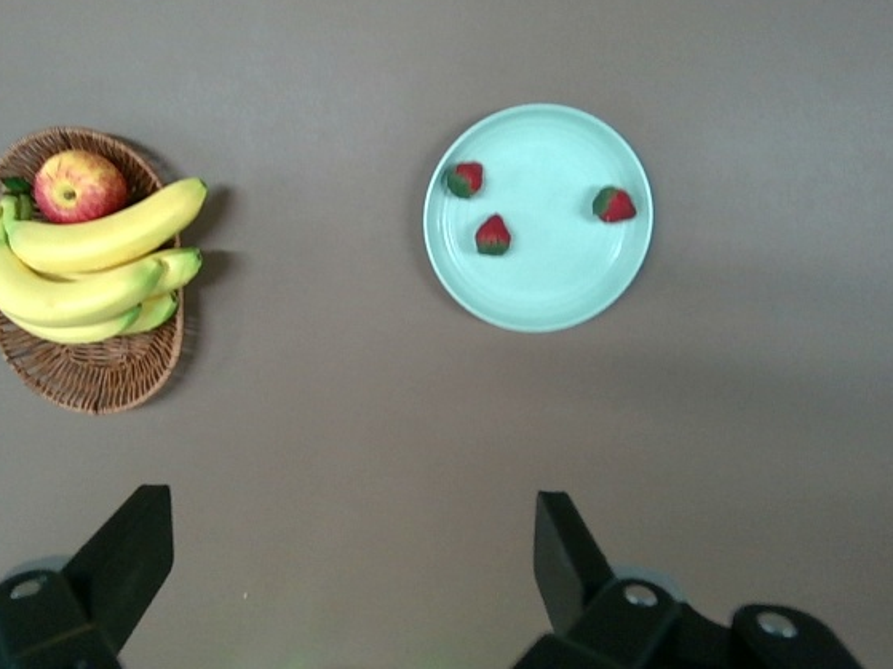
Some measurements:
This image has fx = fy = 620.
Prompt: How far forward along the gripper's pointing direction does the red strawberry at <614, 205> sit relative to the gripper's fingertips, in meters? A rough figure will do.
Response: 0.38 m

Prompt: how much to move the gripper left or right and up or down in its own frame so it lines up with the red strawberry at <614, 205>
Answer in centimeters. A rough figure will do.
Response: 20 cm right, 10 cm up

